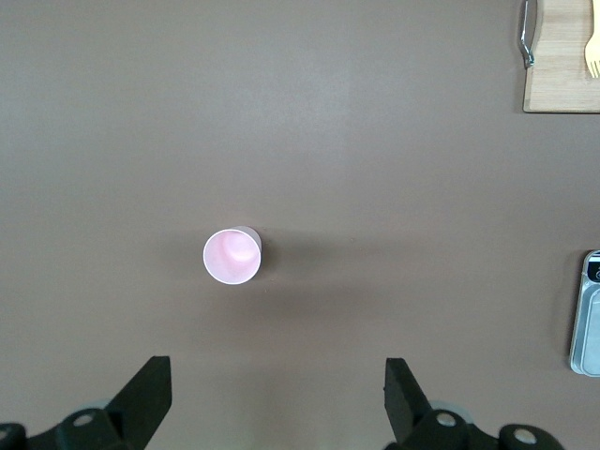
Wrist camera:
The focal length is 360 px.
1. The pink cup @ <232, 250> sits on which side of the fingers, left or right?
left
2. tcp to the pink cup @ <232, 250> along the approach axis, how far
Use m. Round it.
0.40
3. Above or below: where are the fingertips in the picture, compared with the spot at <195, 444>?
above
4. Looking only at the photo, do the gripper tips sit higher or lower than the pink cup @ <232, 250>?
lower
